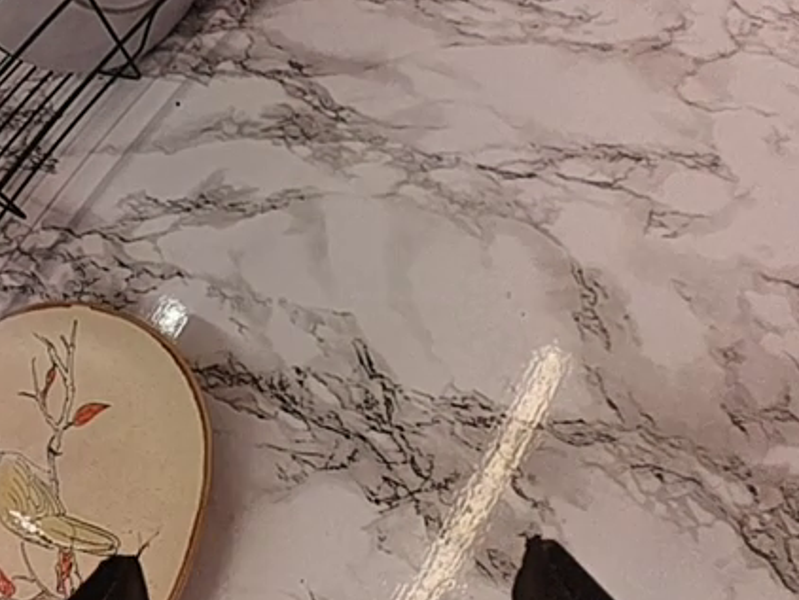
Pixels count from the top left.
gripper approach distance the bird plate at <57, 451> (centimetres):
16
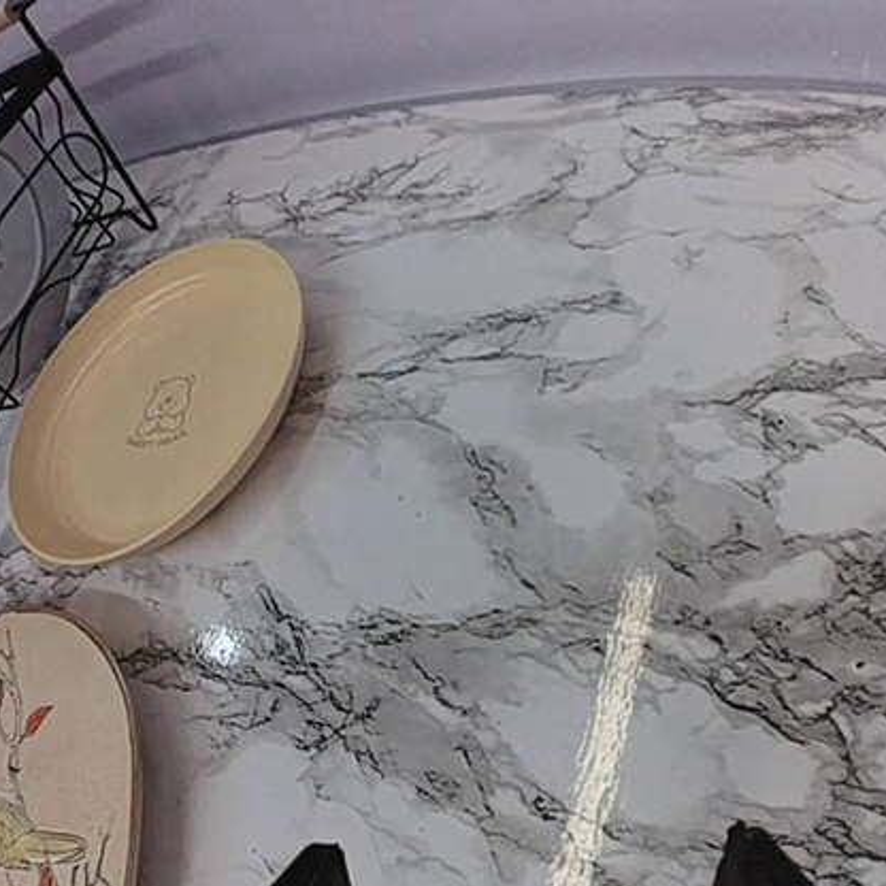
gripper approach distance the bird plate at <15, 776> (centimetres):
12
